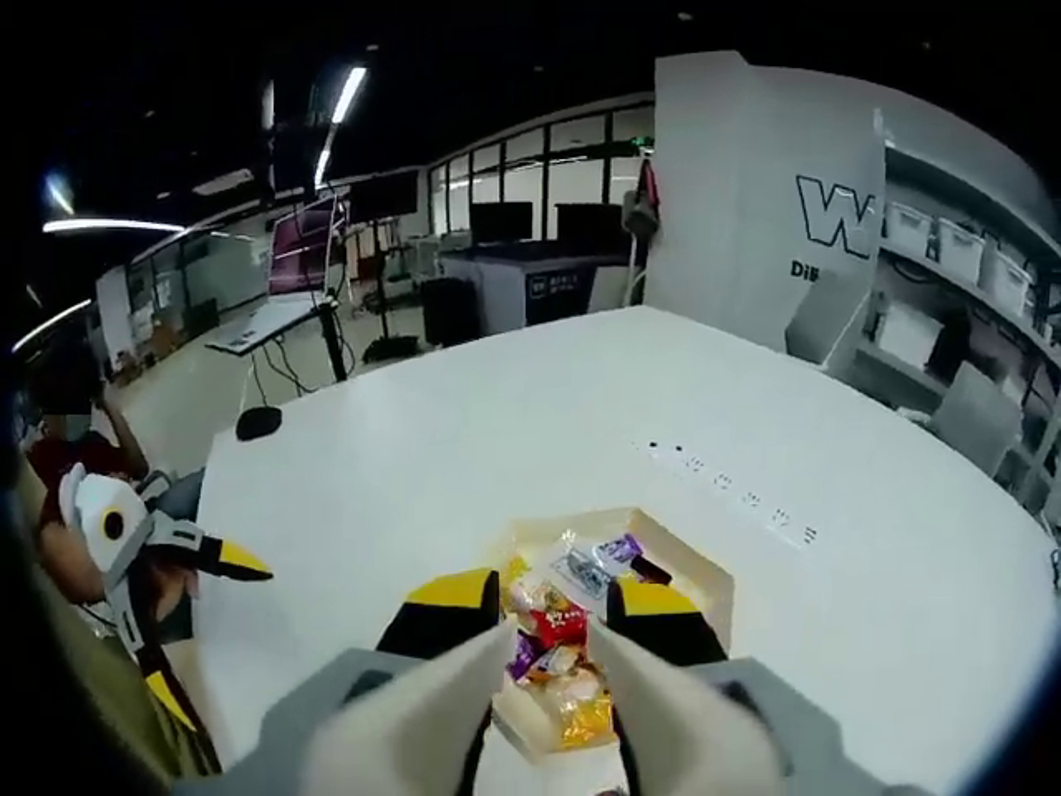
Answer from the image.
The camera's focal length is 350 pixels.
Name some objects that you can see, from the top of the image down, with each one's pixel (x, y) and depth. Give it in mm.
1. black monitor: [397, 194], 1941 mm
2. black monitor: [489, 223], 2513 mm
3. black monitor: [586, 228], 3098 mm
4. gray chair: [826, 327], 981 mm
5. black computer mouse: [254, 423], 423 mm
6. purple candy wrapper: [625, 548], 284 mm
7. red candy wrapper: [567, 626], 211 mm
8. purple candy wrapper: [528, 649], 201 mm
9. beige tray: [519, 717], 162 mm

